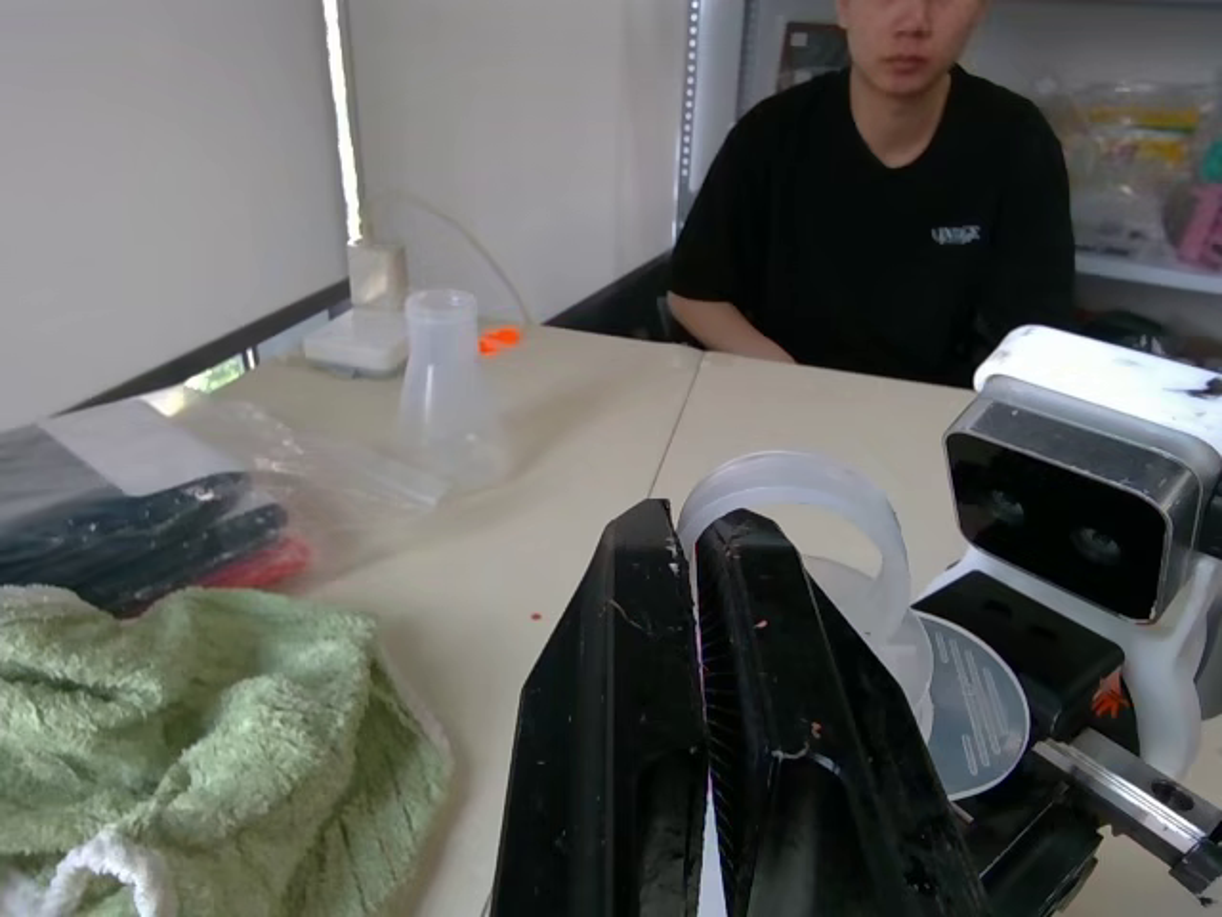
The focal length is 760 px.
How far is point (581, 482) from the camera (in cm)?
54.5
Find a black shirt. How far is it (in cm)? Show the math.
Pixel: (879, 190)
Endpoints: (700, 194), (1071, 241)
Apparent size = √((1071 - 700)² + (241 - 194)²) = 374 px
Actual size ≈ 48.0 cm
Depth = focal length × actual size / apparent size = 760 × 48.0 / 374 = 97.5 cm
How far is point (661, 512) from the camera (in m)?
0.09
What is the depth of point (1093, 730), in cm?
14.5
